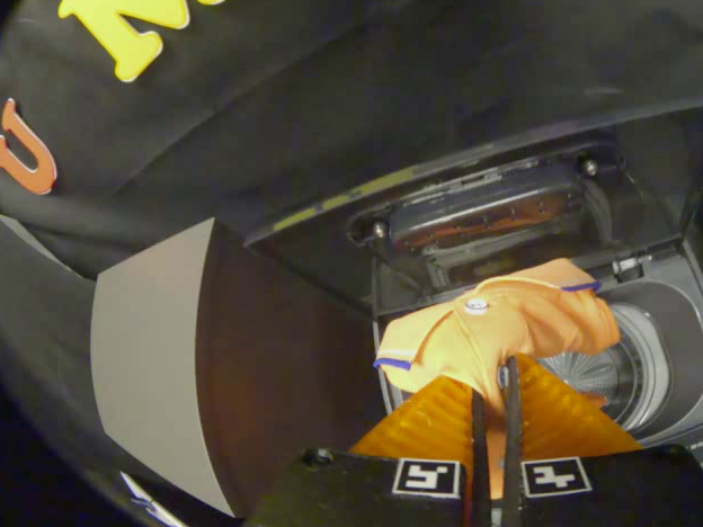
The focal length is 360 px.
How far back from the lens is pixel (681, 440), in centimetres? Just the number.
20.3
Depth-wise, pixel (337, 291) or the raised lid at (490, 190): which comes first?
raised lid at (490, 190)
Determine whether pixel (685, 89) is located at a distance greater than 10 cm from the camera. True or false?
True
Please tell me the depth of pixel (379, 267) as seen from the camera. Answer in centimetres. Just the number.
31.5
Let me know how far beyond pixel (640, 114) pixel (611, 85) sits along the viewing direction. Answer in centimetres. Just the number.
30.4
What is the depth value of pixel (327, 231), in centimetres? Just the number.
27.0
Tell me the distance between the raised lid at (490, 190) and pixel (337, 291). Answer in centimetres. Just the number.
20.0
